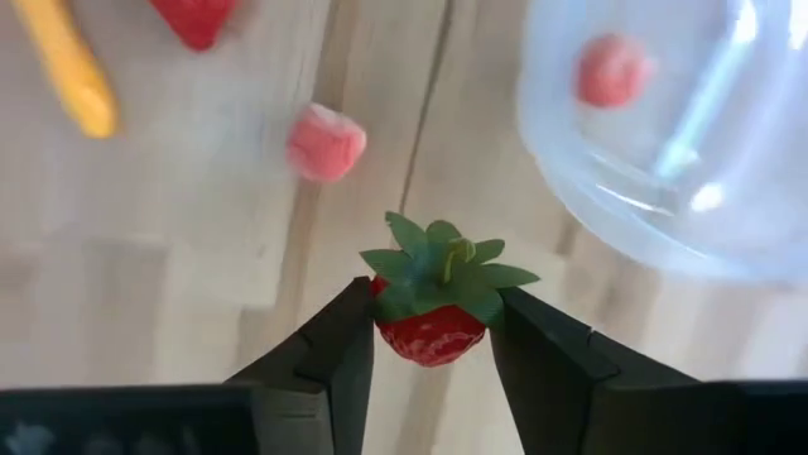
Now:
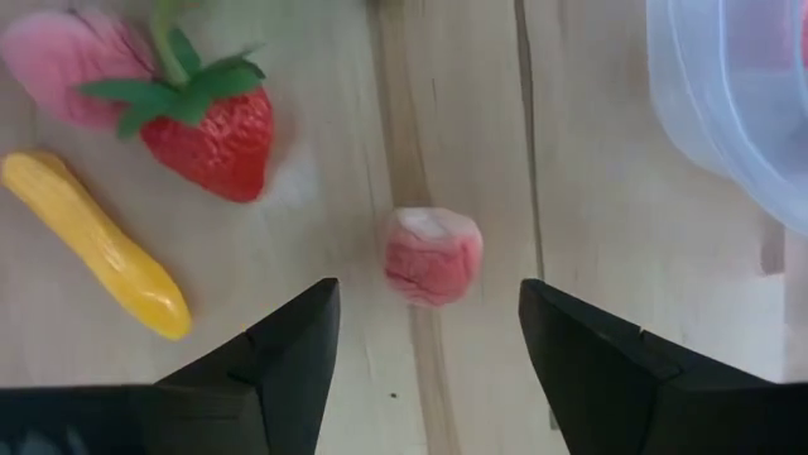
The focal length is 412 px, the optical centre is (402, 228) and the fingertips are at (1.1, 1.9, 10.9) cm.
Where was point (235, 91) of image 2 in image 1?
out of view
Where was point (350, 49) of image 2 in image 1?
out of view
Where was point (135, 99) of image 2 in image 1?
out of view
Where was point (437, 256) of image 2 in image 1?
[327, 136]
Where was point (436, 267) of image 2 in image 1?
[324, 143]
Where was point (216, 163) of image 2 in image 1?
[185, 3]
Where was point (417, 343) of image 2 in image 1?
[296, 202]
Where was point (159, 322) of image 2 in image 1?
[88, 116]
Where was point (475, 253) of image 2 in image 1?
[357, 145]
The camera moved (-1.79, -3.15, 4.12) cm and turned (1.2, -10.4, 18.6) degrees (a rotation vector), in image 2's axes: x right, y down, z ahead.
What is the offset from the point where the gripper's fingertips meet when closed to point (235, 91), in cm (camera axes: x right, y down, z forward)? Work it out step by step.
Match in image 1: out of view, so can't triangulate
Estimated depth ≈ 9.7 cm
Right of the camera = (x − centre x) × depth / focal length = (235 − 402) × 9.7 / 412 = -3.9 cm
Down from the camera = (y − centre y) × depth / focal length = (91 − 228) × 9.7 / 412 = -3.2 cm
From the fingertips = (right, down, depth) − fingertips = (-3.9, -3.2, 9.7) − (1.1, 1.9, 10.9) = (-5.0, -5.1, -1.2) cm
Between the fingers? no
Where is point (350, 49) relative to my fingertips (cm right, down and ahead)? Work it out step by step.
Match in image 1: out of view, so can't triangulate
Estimated depth ≈ 12.2 cm
Right of the camera = (x − centre x) × depth / focal length = (350 − 402) × 12.2 / 412 = -1.5 cm
Down from the camera = (y − centre y) × depth / focal length = (49 − 228) × 12.2 / 412 = -5.3 cm
From the fingertips = (right, down, depth) − fingertips = (-1.5, -5.3, 12.2) − (1.1, 1.9, 10.9) = (-2.6, -7.2, 1.3) cm
Between the fingers? no
